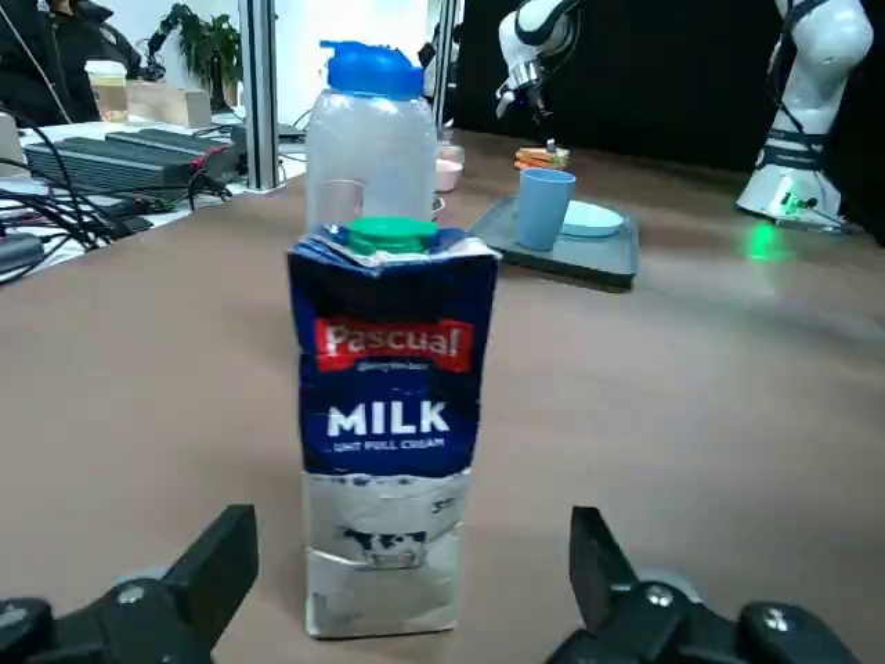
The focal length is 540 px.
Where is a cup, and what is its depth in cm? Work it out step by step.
Location: (545, 190)
Endpoints: (518, 205), (564, 213)
Span in pixels = √((564 − 518)² + (213 − 205)²) = 47 px
True span ≈ 6.7 cm
Depth = focal length × true span / span in pixels = 540 × 6.7 / 47 = 77.0 cm
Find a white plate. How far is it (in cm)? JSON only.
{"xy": [588, 220], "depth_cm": 88.6}
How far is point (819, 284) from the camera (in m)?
0.814
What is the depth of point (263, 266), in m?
0.652
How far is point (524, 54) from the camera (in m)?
1.191
